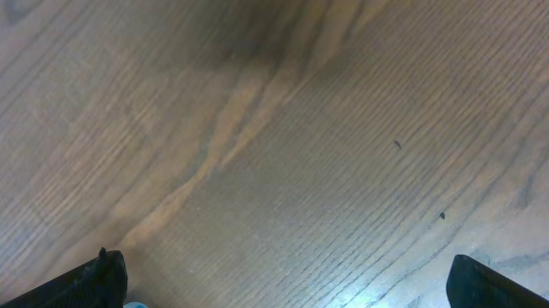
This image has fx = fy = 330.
Compute the depth of point (536, 79) in camera coordinates. (Unit: m)
0.221 m

Is point (177, 57) at less than 0.4 m from the camera?
yes

What's the distance from my viewpoint to point (410, 150) (m)?
0.241 m

